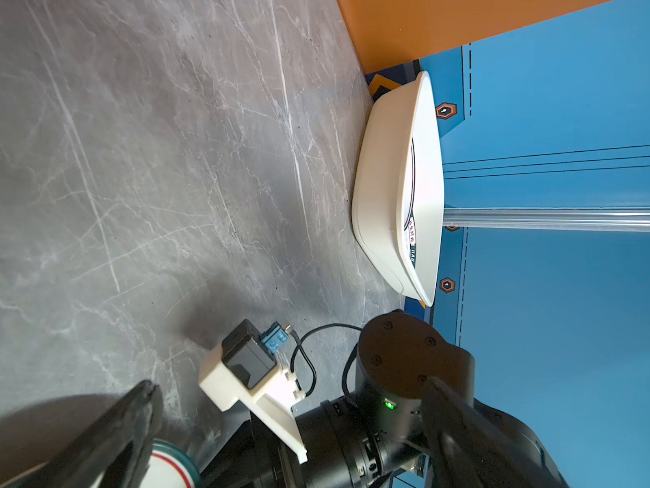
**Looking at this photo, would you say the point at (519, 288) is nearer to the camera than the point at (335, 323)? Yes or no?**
No

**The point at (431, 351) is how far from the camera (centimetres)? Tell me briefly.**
Maybe 18.5 centimetres.

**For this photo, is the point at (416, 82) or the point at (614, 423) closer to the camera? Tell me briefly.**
Looks like the point at (416, 82).

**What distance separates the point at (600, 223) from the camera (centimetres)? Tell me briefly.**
Approximately 81.9 centimetres.

